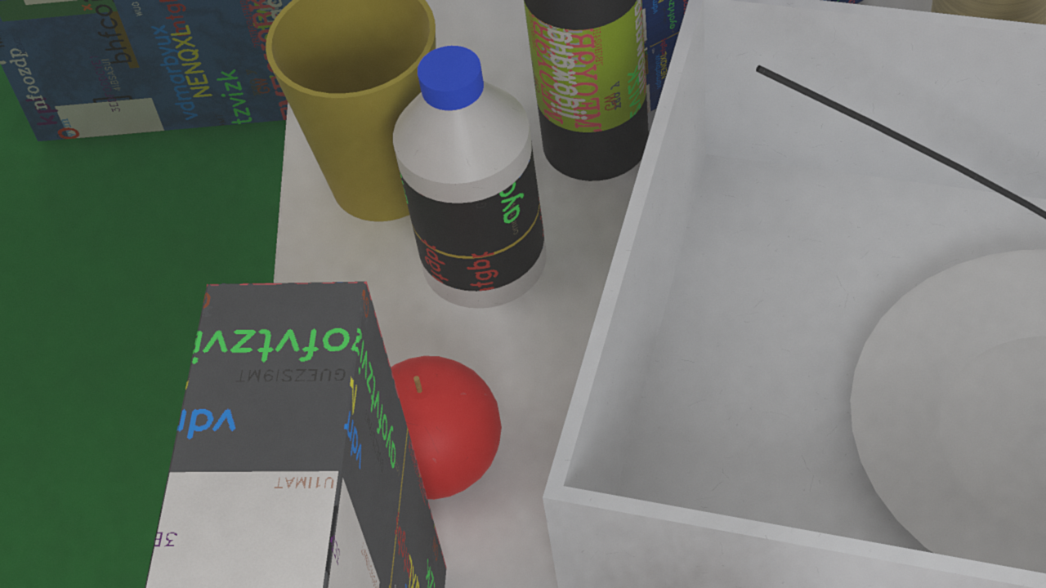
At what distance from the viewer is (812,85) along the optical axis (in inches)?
34.18

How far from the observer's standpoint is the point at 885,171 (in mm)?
906

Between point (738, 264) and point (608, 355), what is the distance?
0.175 meters

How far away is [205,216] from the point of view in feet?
6.900

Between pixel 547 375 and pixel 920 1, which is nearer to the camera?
pixel 547 375

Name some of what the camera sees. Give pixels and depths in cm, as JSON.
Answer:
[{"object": "bottle", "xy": [470, 184], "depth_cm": 80.8}]

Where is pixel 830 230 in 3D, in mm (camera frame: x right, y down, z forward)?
(162, -33, 891)

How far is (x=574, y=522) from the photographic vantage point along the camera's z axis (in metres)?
0.685

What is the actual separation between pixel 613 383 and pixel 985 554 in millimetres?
183

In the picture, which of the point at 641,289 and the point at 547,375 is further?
the point at 547,375

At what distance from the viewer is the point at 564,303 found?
883 millimetres

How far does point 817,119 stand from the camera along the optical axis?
88.7 cm

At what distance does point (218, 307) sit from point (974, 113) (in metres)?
0.425

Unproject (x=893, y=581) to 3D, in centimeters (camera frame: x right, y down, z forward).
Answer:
(14.4, 11.1, 65.5)

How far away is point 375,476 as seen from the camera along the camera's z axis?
2.064ft

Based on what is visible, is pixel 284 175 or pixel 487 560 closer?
pixel 487 560

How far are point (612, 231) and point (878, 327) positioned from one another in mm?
158

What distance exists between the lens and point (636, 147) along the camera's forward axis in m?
0.925
